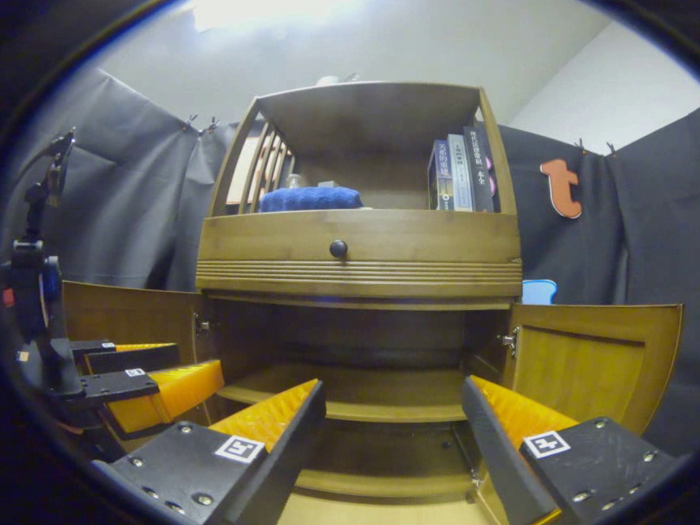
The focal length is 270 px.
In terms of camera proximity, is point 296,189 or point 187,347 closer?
point 187,347

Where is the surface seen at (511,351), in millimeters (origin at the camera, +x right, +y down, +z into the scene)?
(224, 142, 297)

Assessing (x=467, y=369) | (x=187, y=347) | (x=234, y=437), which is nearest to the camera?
(x=234, y=437)

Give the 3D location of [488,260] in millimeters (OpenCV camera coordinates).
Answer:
(191, -6, 326)

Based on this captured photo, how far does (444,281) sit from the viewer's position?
330mm

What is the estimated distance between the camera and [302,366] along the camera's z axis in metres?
0.57

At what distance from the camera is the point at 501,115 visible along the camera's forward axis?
234.5 cm

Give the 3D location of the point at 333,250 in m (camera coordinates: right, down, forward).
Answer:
(-0.023, -0.019, 0.348)

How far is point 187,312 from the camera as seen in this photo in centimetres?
35.2

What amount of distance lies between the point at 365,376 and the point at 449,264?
35.7cm

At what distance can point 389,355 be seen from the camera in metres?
0.60

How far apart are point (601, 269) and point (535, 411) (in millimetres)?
962

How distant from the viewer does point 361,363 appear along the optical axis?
60.1 cm

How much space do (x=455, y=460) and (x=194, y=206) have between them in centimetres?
117.8

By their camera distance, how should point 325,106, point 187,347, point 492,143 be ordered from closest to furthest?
point 187,347
point 492,143
point 325,106

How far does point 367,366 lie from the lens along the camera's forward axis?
0.59 meters

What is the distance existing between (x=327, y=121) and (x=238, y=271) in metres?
0.57

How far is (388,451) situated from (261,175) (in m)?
0.90

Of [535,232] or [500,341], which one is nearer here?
[500,341]

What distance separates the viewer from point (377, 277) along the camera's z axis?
346mm

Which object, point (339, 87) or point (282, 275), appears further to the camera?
point (339, 87)

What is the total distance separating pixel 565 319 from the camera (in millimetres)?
195

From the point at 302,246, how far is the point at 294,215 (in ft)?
0.19
